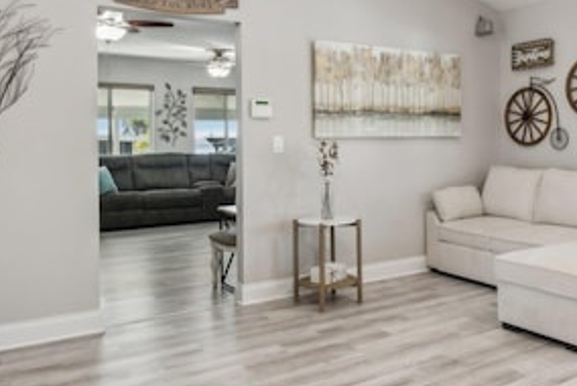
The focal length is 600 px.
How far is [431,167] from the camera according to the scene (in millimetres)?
5540

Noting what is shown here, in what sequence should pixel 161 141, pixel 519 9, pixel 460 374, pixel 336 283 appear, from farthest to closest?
pixel 161 141 > pixel 519 9 > pixel 336 283 > pixel 460 374

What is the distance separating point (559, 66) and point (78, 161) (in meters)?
4.04

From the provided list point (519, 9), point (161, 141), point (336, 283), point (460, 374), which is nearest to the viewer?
point (460, 374)

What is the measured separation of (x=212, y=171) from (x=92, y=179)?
211 inches

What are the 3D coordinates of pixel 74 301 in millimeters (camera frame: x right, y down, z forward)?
(-1327, 681, 4259)

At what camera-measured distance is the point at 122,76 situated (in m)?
10.7

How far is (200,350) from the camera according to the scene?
152 inches

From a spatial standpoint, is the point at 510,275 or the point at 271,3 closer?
the point at 510,275

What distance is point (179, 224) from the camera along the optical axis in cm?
901

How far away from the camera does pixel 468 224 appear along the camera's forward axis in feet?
17.0

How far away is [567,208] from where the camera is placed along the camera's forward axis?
187 inches

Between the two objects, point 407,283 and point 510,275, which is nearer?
point 510,275

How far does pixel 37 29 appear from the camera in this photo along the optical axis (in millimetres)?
4061

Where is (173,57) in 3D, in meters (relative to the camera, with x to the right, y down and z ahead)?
(-1.89, -2.35, 10.74)

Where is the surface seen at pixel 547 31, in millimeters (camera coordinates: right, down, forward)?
(2429, -1515, 5232)

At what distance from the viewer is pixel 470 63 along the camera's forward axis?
5663 millimetres

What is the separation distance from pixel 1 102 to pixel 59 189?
0.63 meters

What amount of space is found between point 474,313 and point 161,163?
20.1 feet

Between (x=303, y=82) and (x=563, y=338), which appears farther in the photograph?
(x=303, y=82)

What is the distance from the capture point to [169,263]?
640 cm

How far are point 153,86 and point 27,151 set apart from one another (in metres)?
7.01

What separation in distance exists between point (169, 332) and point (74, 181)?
115cm
